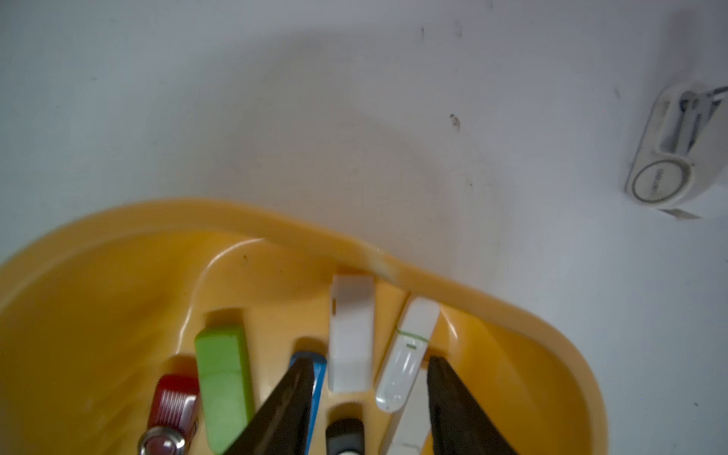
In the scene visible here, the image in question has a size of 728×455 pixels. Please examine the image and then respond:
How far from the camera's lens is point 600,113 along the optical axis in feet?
0.435

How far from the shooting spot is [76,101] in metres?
0.098

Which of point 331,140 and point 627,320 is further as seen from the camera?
point 627,320

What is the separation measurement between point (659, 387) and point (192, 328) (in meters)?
0.279

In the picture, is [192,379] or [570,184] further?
[570,184]

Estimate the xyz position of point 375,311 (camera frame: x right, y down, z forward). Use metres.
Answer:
(0.006, 0.039, 0.127)

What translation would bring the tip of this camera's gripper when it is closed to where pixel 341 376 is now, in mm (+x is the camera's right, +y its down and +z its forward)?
(-11, 16, 26)

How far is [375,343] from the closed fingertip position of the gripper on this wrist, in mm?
36

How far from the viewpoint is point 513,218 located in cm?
13.2

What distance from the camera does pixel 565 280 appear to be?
0.142 meters

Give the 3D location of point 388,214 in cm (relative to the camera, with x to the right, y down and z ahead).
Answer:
(1.2, -0.6, 12.3)

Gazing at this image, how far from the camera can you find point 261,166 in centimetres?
11.1

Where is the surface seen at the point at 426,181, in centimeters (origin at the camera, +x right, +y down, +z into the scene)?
(3.0, -2.0, 12.3)

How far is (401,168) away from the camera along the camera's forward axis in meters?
0.121

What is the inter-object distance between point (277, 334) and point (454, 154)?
0.386 ft

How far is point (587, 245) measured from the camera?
0.464 ft

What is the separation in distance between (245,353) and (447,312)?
0.100 m

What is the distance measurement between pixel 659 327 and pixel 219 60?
0.277 m

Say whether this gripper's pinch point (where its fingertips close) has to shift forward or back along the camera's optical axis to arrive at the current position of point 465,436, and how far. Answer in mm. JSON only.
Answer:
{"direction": "back", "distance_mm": 34}

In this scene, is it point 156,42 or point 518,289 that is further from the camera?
point 518,289

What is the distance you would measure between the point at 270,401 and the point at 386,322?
0.069 metres

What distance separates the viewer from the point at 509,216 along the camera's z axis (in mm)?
132

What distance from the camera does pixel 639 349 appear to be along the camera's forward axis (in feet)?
0.519

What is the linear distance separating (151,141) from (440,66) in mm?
127

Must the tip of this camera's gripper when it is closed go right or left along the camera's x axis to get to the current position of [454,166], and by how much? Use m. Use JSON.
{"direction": "right", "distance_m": 0.044}
